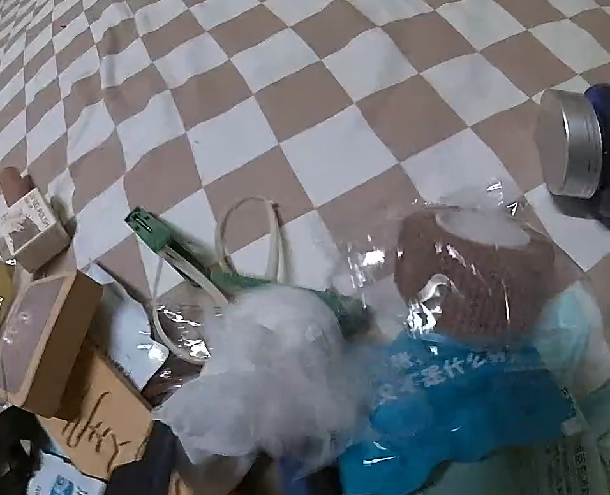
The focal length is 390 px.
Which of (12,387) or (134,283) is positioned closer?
(12,387)

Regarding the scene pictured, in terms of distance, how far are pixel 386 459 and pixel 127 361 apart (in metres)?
0.111

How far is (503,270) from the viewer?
9.2 cm

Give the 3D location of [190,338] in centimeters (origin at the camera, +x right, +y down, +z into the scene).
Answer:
(-4.4, 3.5, 14.3)

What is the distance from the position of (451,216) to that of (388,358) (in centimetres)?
4.3

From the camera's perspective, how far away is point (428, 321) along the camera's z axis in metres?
0.097

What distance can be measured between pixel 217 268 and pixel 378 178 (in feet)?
0.243

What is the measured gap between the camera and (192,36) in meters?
0.217

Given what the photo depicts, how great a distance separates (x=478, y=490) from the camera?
0.081m

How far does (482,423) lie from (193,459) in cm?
7.7

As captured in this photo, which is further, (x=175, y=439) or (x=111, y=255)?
(x=111, y=255)

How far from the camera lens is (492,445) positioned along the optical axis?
0.258 ft

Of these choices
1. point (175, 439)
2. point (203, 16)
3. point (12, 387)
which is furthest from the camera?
point (203, 16)

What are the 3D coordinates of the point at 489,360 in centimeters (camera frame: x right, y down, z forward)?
(4.8, 2.6, 9.0)

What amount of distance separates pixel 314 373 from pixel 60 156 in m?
0.214

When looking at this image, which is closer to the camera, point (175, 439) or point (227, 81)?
point (175, 439)

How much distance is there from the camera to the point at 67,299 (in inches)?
5.23

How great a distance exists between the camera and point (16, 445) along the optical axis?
133 millimetres

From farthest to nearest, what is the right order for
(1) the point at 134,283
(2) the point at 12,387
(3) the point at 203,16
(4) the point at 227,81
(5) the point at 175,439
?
(3) the point at 203,16 > (4) the point at 227,81 > (1) the point at 134,283 > (2) the point at 12,387 > (5) the point at 175,439

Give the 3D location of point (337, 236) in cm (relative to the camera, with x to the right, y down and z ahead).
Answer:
(1.2, -0.5, 15.0)

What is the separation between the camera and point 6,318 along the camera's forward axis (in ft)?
0.576

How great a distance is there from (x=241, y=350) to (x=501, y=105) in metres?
0.153

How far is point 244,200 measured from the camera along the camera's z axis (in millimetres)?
166
